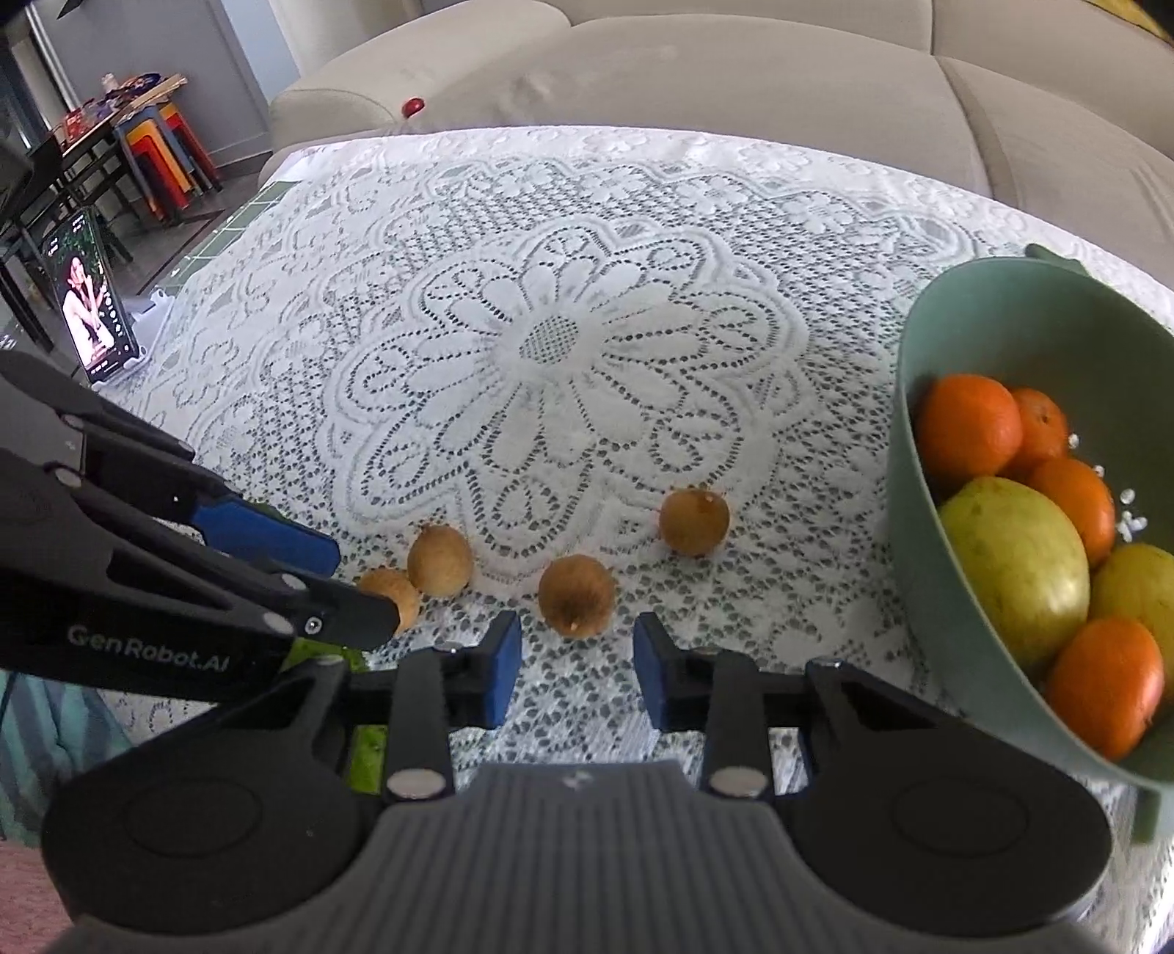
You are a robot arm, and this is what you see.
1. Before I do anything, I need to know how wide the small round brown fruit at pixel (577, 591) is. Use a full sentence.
The span of the small round brown fruit at pixel (577, 591) from edge to edge is 2.6 cm.
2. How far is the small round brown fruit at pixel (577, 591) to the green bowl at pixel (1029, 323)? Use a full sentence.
The straight-line distance between the small round brown fruit at pixel (577, 591) and the green bowl at pixel (1029, 323) is 21.9 cm.
